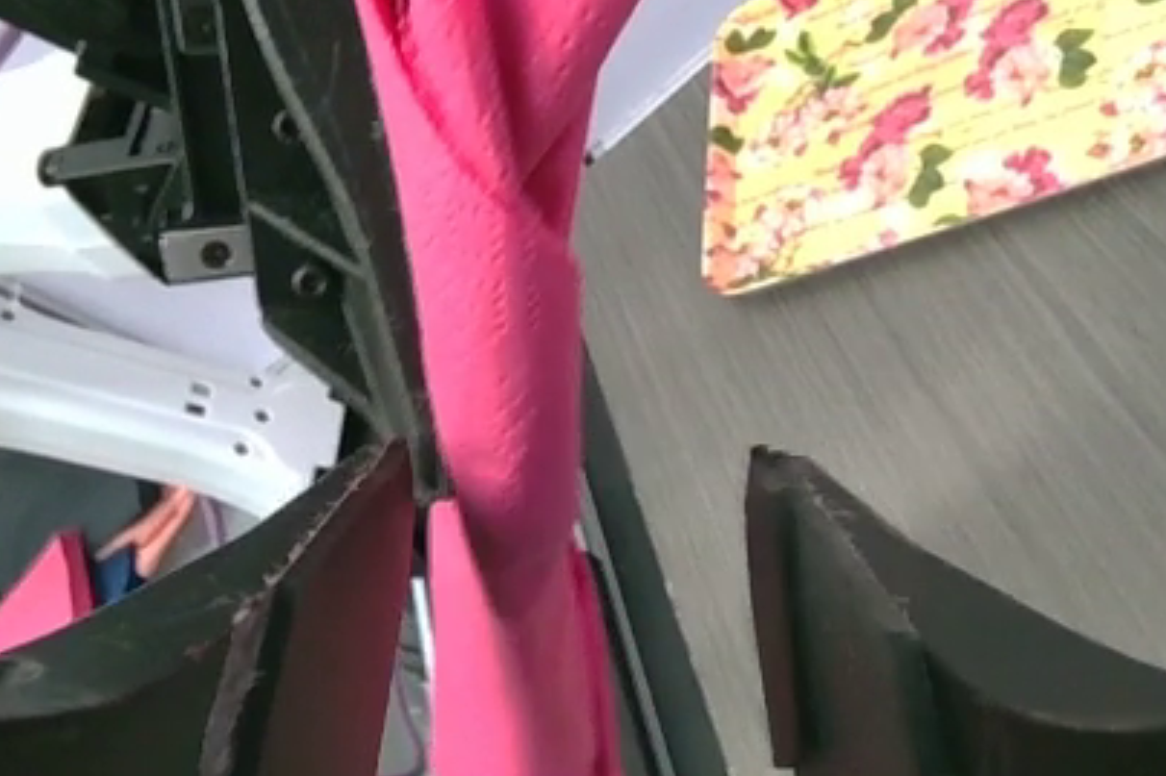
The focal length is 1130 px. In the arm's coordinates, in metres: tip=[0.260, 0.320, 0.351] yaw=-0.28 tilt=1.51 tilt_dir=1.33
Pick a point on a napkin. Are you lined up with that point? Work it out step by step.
Napkin: pixel (492, 21)
Spot straight below the gripper: (580, 475)
Offset right in the picture ≈ 0.033 m, ignoring height (the point only appears left of the landing spot because of the viewpoint)
Offset up in the picture ≈ 0.012 m
Picture right, in the arm's axes = (cos(yaw), sin(yaw)) = (cos(-0.28), sin(-0.28)) = (0.961, -0.276)
Picture up, in the arm's axes = (-sin(yaw), cos(yaw)) = (0.276, 0.961)
Move = offset right · picture right + offset up · picture up = 0.033 · (0.961, -0.276) + 0.012 · (0.276, 0.961) = (0.035, 0.002) m
New position = tip + move = (0.260, 0.320) + (0.035, 0.002) = (0.295, 0.322) m
Distance to move = √(0.035² + 0.002²) = 0.035 m
Lined up (within 0.02 m)? 0.035 ≥ 0.02, so no
